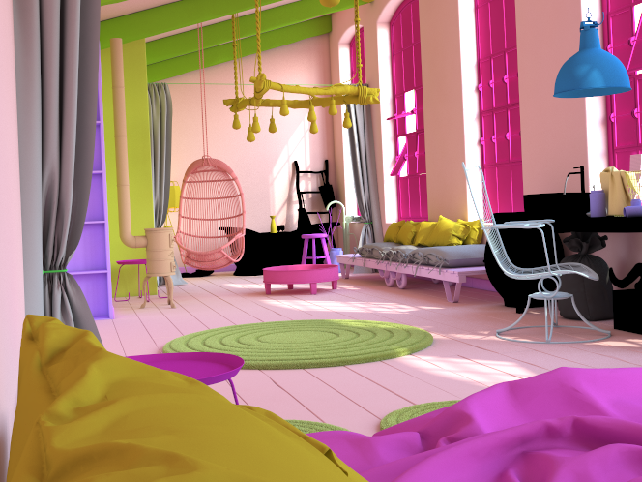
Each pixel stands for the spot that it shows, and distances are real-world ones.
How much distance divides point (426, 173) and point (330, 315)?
3.54 meters

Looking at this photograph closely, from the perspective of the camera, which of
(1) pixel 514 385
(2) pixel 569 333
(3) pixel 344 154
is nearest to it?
(1) pixel 514 385

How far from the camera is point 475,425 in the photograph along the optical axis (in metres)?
2.12

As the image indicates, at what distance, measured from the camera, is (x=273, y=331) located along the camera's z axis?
645 cm

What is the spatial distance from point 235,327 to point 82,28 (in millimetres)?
3514

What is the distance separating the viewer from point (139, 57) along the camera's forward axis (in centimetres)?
1016

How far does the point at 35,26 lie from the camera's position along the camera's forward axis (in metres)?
3.43

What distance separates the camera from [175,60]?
43.7 feet

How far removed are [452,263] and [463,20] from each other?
2913 millimetres

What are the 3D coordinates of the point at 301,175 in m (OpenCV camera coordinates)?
(-0.33, -1.08, 14.14)

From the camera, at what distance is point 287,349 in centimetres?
562

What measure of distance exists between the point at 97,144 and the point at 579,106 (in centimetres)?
444

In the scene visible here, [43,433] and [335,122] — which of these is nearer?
[43,433]

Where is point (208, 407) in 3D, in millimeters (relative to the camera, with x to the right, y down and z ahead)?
(-123, 182, 936)

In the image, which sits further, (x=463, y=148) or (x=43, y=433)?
(x=463, y=148)

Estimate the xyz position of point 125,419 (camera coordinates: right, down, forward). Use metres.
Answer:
(-0.20, 0.18, 0.85)

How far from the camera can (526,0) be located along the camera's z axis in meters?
8.21

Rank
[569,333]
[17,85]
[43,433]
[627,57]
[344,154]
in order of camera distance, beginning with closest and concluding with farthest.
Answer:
[43,433] < [17,85] < [569,333] < [627,57] < [344,154]

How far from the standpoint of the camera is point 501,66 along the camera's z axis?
30.2 ft

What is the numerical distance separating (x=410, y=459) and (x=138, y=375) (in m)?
1.05

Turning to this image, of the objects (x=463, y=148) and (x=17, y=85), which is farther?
(x=463, y=148)

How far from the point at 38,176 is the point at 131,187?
6.87 metres

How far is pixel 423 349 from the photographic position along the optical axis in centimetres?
570
